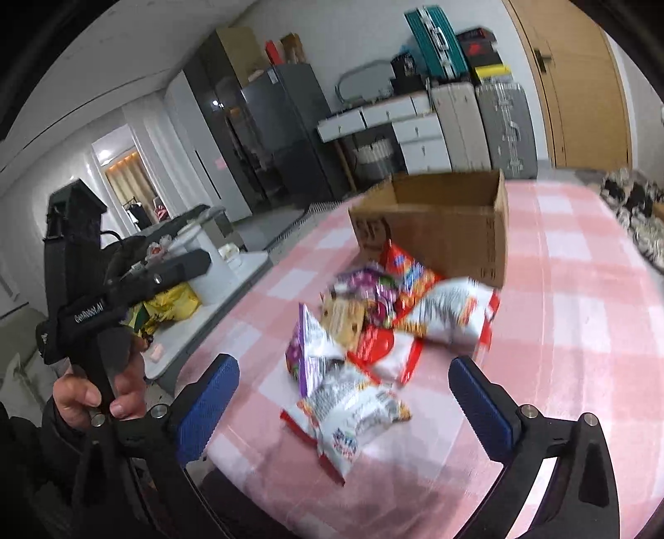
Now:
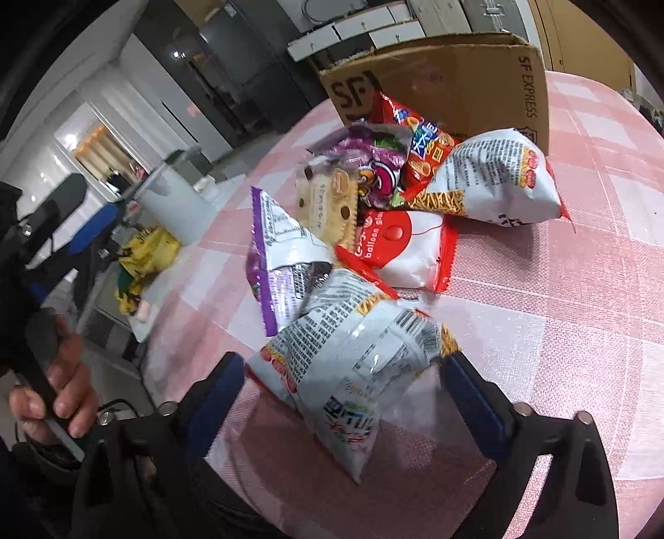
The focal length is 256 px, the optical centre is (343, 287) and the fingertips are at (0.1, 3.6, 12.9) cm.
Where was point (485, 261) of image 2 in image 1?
[437, 365]
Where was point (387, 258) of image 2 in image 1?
[377, 359]
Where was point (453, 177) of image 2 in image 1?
[423, 312]
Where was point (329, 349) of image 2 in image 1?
[339, 405]
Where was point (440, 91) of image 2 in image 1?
[430, 241]
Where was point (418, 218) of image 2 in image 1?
[398, 337]
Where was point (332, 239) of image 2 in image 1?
[344, 342]
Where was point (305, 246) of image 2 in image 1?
[328, 347]
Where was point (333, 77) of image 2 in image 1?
[357, 215]
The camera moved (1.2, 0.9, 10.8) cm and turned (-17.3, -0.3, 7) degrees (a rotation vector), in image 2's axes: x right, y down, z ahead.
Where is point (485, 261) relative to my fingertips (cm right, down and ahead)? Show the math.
Same point in image 1: (437, 365)
Lens distortion: too large to triangulate
Estimated depth ~ 14.3 cm
Right of the camera ~ 8.9 cm
Down from the camera ~ -1.6 cm
From the fingertips = (right, down, depth) - fingertips = (8.9, -1.6, 14.3) - (0.1, 3.6, 12.9) = (8.8, -5.2, 1.4) cm
Between the fingers? no
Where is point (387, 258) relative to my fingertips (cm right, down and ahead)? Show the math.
Same point in image 1: (377, 359)
Lens distortion: too large to triangulate
Estimated depth ~ 15.0 cm
Right of the camera = (x - centre x) * depth / focal length = (387 - 343) * 15.0 / 256 = 2.6 cm
Down from the camera = (y - centre y) * depth / focal length = (258 - 287) * 15.0 / 256 = -1.7 cm
From the fingertips = (right, down, depth) - fingertips = (2.6, -1.7, 15.0) - (0.1, 3.6, 12.9) = (2.5, -5.3, 2.1) cm
Between the fingers? no
